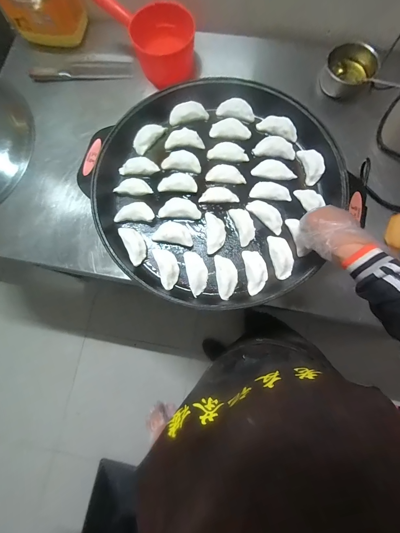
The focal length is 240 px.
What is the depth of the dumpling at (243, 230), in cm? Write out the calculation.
Endpoints: (232, 208), (247, 246)
True span ≈ 9.0 cm
Span in the image = √((247 − 232)² + (246 − 208)²) = 41 px
Depth = focal length × true span ÷ span in the image = 240 × 9.0 ÷ 41 = 52.7 cm
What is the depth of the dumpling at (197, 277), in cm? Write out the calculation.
Endpoints: (189, 251), (199, 295)
True span ≈ 9.9 cm
Span in the image = √((199 − 189)² + (295 − 251)²) = 45 px
Depth = focal length × true span ÷ span in the image = 240 × 9.9 ÷ 45 = 52.8 cm
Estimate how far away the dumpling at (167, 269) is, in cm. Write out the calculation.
Endpoints: (158, 248), (171, 290)
True span ≈ 9.4 cm
Span in the image = √((171 − 158)² + (290 − 248)²) = 44 px
Depth = focal length × true span ÷ span in the image = 240 × 9.4 ÷ 44 = 51.3 cm
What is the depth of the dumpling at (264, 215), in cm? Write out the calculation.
Endpoints: (248, 203), (281, 231)
True span ≈ 10.0 cm
Span in the image = √((281 − 248)² + (231 − 203)²) = 43 px
Depth = focal length × true span ÷ span in the image = 240 × 10.0 ÷ 43 = 55.8 cm
